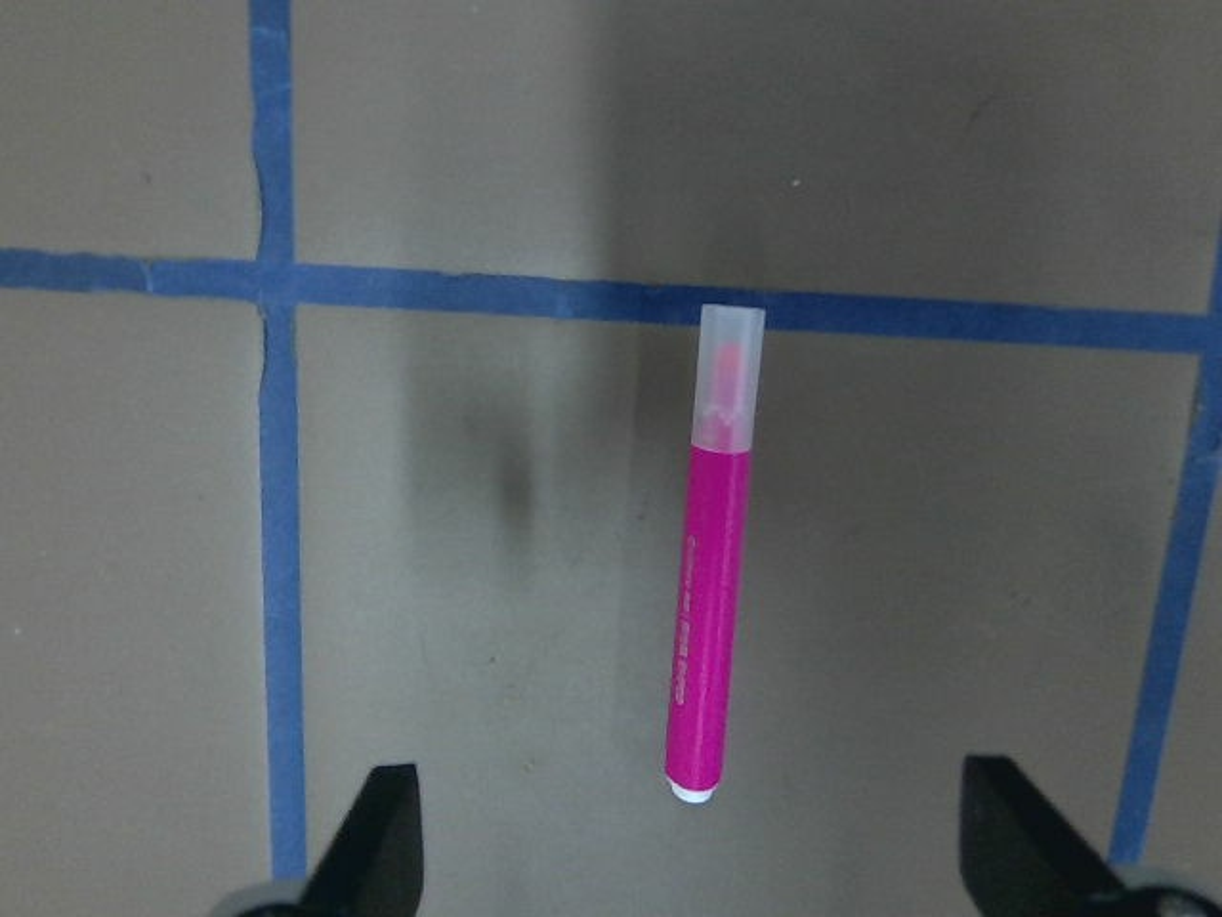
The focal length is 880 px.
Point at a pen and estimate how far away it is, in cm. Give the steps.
Pixel: (707, 614)
Endpoints: (689, 803), (733, 306)
Span in the image = √((733 − 689)² + (803 − 306)²) = 499 px
Real span ≈ 13.0 cm
Depth = focal length × real span ÷ span in the image = 880 × 13.0 ÷ 499 = 22.9 cm
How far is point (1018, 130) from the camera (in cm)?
20.4
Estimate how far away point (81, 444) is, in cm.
21.7
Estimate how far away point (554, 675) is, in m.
0.232
